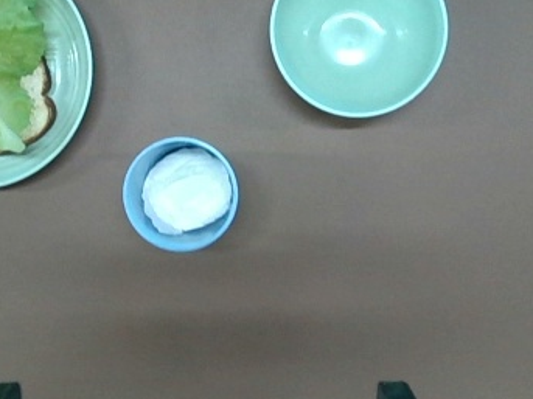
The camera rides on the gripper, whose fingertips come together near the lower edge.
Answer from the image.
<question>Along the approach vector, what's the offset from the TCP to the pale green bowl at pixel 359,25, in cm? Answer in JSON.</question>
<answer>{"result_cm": 35.0}</answer>
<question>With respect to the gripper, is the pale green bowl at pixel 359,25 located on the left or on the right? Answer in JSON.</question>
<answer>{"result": "right"}</answer>
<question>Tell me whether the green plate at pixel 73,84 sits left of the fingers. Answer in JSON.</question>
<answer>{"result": true}</answer>
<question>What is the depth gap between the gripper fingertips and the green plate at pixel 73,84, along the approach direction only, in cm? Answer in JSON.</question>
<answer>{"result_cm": 35.5}</answer>
